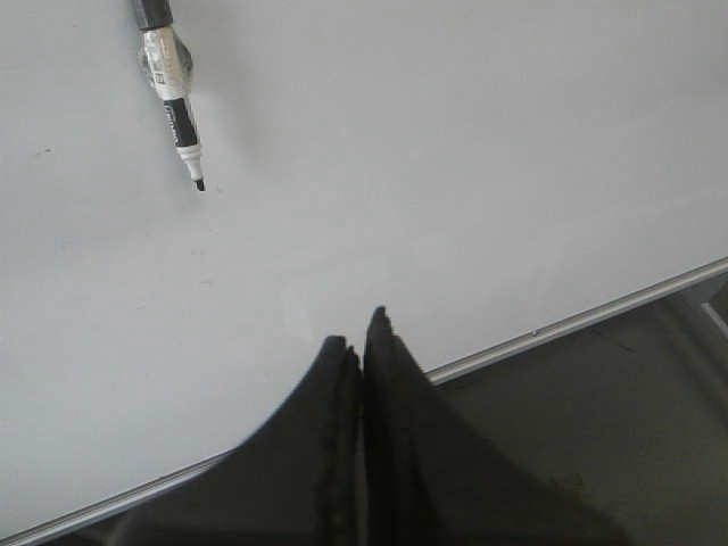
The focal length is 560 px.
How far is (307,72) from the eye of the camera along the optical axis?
1.205 feet

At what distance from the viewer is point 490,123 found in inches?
16.56

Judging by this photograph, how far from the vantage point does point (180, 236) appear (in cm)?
38.4

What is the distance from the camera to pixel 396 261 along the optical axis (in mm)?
446

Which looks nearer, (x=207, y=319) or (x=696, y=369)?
(x=207, y=319)

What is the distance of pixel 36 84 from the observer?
1.061ft

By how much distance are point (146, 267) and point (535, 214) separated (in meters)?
0.31

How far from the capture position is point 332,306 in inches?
17.53

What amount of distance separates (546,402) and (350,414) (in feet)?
3.95

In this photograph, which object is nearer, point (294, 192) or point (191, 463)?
point (294, 192)

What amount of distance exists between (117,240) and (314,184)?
0.14 m

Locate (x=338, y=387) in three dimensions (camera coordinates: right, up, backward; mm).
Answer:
(-5, -24, -97)

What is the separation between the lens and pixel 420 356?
495mm

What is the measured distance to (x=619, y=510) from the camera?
3.545 feet

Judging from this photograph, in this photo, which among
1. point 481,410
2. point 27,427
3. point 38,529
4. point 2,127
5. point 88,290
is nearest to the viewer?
point 2,127

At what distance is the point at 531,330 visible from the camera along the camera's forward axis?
0.52 m

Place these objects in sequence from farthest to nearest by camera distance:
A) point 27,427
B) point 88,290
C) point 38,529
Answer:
point 38,529 → point 27,427 → point 88,290

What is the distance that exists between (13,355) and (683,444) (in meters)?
1.22

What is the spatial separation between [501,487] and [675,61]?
18.78 inches

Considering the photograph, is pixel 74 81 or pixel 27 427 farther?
pixel 27 427

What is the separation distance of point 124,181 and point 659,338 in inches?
49.10

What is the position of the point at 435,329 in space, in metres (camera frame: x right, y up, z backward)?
(0.061, -0.071, -0.487)

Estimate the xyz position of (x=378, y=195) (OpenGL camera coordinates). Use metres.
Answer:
(0.010, 0.040, -0.418)
